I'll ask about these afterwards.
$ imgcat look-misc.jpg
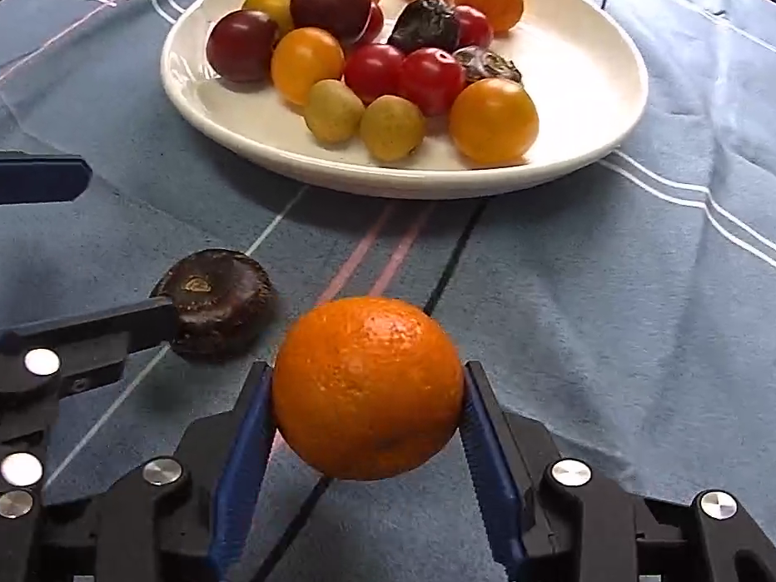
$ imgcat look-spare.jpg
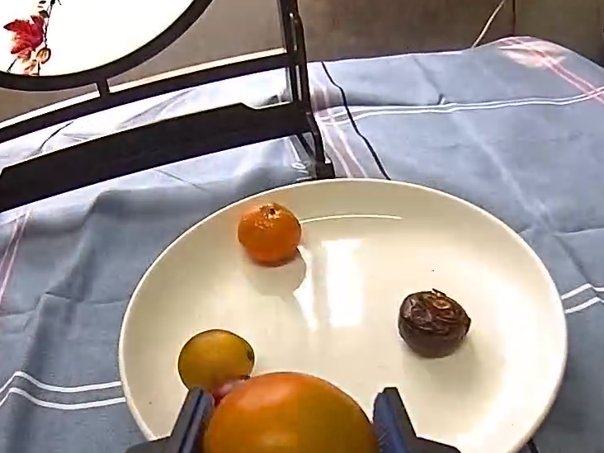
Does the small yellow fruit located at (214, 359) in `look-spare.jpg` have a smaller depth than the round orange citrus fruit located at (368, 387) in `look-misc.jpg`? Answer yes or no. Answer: no
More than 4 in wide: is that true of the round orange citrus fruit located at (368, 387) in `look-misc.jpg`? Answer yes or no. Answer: no
